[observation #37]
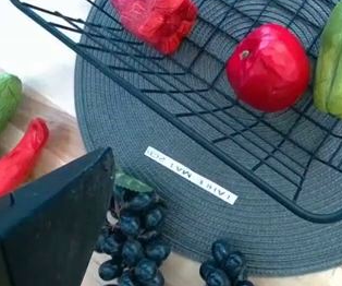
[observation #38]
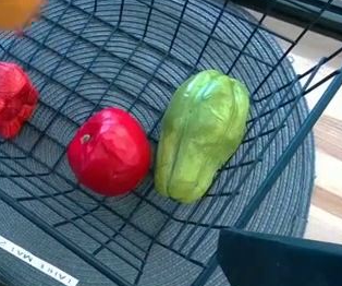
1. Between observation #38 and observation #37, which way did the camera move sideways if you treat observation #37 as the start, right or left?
right
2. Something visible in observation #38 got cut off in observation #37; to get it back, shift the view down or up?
up
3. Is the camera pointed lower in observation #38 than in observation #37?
no
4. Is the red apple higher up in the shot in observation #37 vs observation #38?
yes
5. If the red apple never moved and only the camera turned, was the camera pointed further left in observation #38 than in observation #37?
no
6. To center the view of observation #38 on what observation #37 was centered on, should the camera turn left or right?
left
